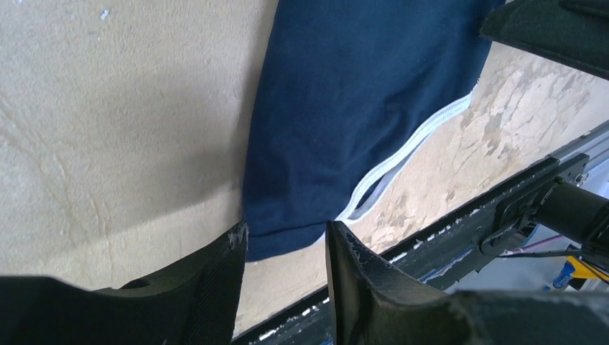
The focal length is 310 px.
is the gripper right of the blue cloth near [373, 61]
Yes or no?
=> No
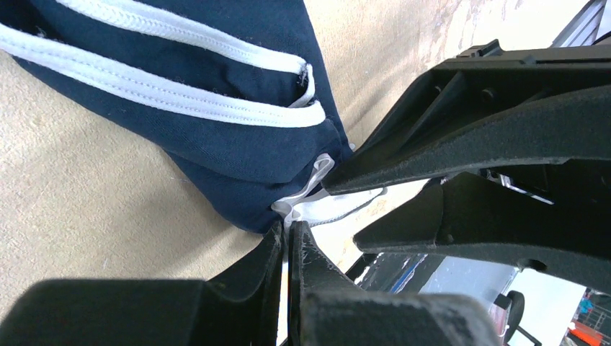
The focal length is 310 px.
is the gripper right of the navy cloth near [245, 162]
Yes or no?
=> Yes
